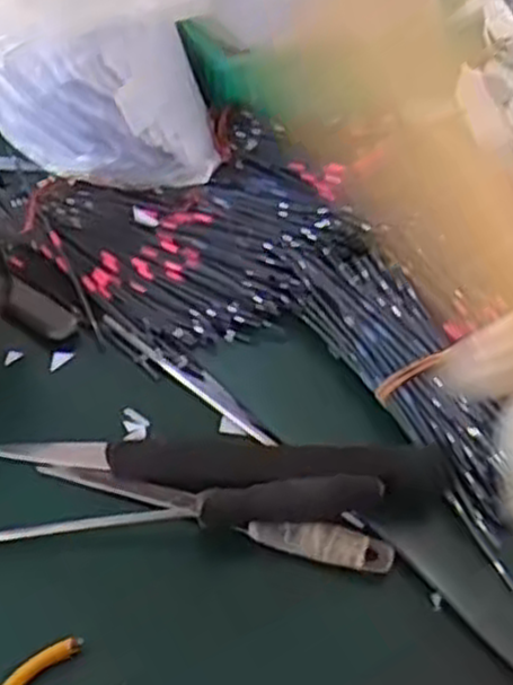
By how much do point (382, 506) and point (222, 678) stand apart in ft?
0.438

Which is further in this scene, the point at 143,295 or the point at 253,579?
the point at 143,295

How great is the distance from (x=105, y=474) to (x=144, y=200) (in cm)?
23.2

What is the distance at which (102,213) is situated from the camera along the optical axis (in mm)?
658

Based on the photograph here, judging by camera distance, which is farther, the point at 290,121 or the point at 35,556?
the point at 290,121

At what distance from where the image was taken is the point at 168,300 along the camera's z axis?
0.619 metres

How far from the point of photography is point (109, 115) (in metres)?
0.652

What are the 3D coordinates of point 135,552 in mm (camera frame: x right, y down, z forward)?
(-68, 117, 486)

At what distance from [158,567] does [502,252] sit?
15.79 inches

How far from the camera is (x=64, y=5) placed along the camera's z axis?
0.615 metres

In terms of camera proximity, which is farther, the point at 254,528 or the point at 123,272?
the point at 123,272

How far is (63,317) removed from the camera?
0.608m

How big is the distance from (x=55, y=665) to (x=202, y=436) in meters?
0.169

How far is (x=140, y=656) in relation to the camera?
455 millimetres

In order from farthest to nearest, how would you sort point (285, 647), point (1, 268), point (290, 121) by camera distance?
point (290, 121), point (1, 268), point (285, 647)

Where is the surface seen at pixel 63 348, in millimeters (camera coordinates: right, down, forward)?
(-131, 4, 603)

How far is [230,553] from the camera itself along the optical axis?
0.490 m

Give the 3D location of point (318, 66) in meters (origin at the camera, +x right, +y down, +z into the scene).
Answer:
(0.050, -0.221, 0.741)

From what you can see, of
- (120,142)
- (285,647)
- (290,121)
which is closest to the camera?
(285,647)

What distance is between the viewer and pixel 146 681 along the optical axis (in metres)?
0.448

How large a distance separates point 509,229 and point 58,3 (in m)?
0.376

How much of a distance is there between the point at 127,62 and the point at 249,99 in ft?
0.471

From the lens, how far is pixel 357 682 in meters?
0.450
